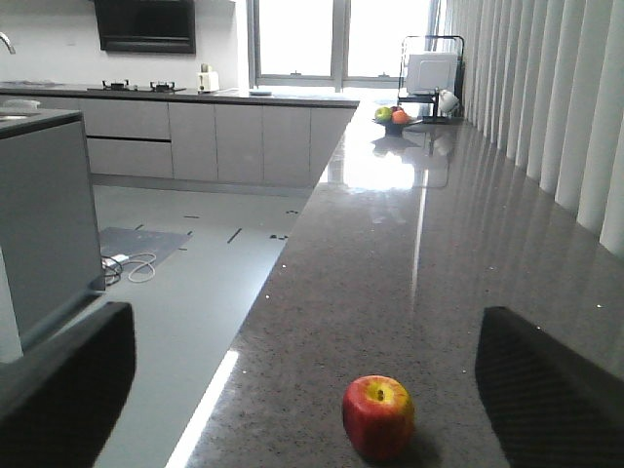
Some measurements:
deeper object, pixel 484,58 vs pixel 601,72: pixel 484,58
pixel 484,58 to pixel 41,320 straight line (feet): 8
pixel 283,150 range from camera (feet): 13
